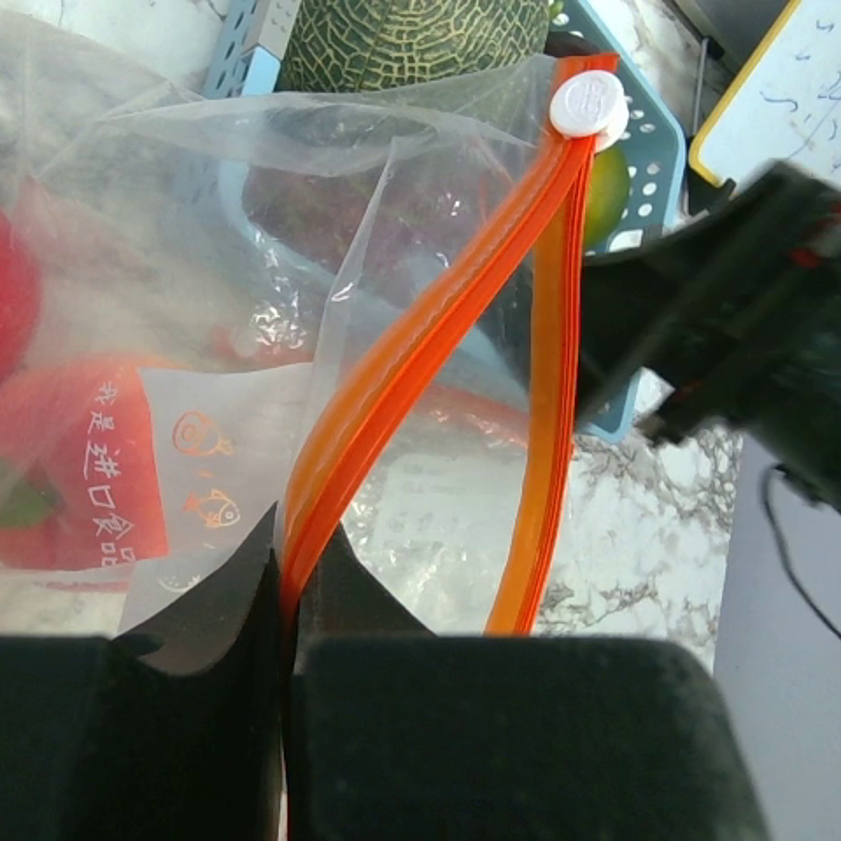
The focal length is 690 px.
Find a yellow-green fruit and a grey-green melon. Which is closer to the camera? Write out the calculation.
Yellow-green fruit: pixel (608, 197), depth ≈ 41.2 cm
Grey-green melon: pixel (351, 44), depth ≈ 25.9 cm
Comparison: 25.9 < 41.2
Answer: grey-green melon
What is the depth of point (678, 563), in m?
0.659
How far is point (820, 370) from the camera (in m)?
0.216
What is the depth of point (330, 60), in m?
0.266
